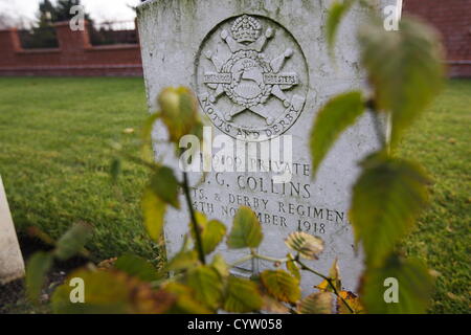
true width of the carved regimental badge: 19.4 cm
range to the engraved crown carving: 88.1 cm
far object the carved regimental badge vs the green leaf at (402, 68): The carved regimental badge
breadth of the engraved crown carving: 4.7 cm
the green leaf at (402, 68) aperture needed: 5.0 cm
Euclidean distance the green leaf at (402, 68) to the carved regimental badge at (251, 77): 57.6 cm
depth to the thin branch at (328, 281): 55.4 cm
